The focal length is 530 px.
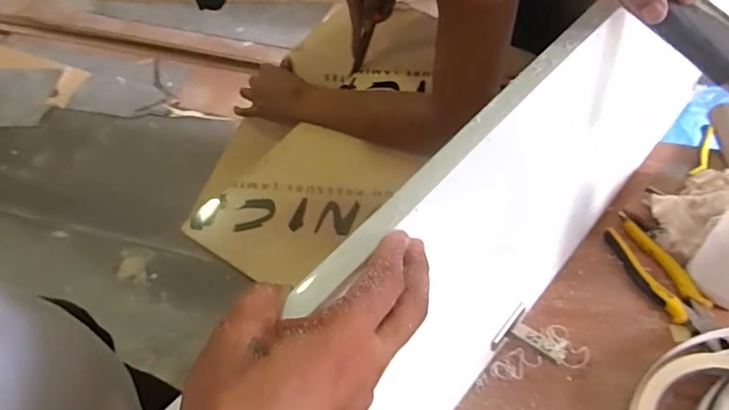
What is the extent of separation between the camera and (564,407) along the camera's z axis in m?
0.582

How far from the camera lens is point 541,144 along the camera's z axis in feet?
1.744

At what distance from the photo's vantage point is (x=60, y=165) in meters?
1.973

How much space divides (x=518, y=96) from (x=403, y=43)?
23.68 inches

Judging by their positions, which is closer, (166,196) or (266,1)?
(166,196)

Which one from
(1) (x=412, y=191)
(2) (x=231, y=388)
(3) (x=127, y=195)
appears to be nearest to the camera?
(2) (x=231, y=388)

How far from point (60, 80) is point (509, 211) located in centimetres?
215.2

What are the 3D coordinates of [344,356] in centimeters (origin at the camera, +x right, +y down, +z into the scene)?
(-0.9, 7.1, 24.9)

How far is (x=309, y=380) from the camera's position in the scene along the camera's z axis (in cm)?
24.2

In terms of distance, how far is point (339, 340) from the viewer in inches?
9.80

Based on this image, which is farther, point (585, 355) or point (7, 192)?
point (7, 192)

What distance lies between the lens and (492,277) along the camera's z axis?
58.9cm

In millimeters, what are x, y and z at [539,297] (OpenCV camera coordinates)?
(224, 118, 666)

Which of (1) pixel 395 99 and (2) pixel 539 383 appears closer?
(2) pixel 539 383

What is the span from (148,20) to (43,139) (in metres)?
0.646

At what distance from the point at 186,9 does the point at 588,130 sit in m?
2.131

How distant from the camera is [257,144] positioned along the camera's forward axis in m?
1.019

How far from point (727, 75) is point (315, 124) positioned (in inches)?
22.37

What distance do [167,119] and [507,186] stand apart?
176.4cm

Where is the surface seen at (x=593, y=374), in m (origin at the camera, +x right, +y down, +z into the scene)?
(0.266, 0.196, 0.600)

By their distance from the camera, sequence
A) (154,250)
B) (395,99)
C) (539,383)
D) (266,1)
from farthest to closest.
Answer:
1. (266,1)
2. (154,250)
3. (395,99)
4. (539,383)

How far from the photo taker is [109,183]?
6.227ft

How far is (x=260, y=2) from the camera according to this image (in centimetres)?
224.9
